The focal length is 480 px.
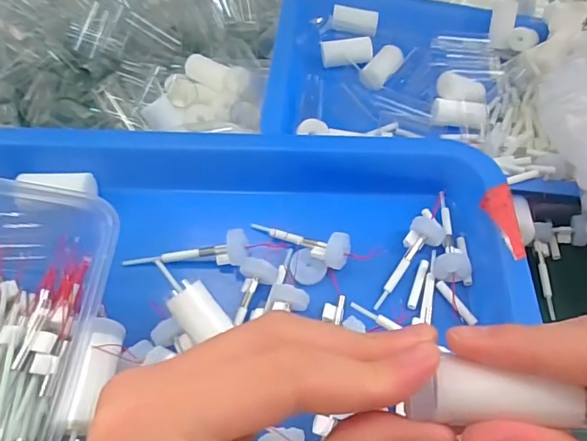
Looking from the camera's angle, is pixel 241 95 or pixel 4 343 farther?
pixel 241 95

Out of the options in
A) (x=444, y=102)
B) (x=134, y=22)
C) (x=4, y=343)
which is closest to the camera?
(x=4, y=343)

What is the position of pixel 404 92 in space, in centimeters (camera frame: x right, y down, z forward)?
(8.8, -10.2, 37.7)

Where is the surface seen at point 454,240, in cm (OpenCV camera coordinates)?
(9.8, 1.2, 28.4)

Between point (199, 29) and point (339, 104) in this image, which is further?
point (199, 29)

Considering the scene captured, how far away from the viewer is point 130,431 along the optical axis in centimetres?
11.3

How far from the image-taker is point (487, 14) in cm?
42.2

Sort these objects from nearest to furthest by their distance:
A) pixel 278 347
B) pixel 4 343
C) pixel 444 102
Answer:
pixel 278 347, pixel 4 343, pixel 444 102

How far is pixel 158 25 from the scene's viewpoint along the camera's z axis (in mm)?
462

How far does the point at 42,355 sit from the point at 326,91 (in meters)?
0.26

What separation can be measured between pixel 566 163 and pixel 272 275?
0.21 meters

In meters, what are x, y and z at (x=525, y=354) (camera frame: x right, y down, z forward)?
(0.063, 0.036, 0.124)

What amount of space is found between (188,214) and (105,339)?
4.63 inches

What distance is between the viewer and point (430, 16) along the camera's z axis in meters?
0.43

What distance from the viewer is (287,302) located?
256 millimetres

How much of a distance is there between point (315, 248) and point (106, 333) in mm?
113

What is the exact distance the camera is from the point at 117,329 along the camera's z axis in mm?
239

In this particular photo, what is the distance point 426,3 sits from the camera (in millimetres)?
430

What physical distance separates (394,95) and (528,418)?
11.50 inches

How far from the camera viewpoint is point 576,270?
29.4 centimetres

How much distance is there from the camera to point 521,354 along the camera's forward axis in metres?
0.12

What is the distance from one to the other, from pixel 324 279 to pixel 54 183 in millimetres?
161

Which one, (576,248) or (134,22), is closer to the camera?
(576,248)
